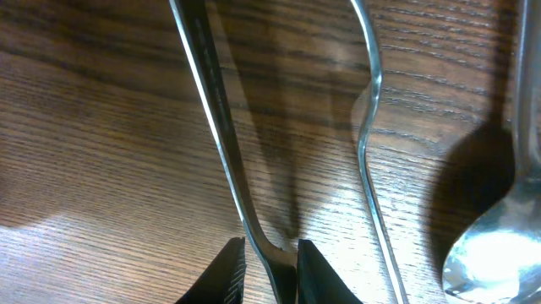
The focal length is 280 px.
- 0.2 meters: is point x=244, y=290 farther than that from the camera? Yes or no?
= no
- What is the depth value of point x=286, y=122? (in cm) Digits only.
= 9
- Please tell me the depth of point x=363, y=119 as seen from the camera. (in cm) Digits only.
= 9
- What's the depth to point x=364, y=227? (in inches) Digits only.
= 4
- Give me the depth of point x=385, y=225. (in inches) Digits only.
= 4
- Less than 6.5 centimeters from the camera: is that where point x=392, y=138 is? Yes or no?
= no
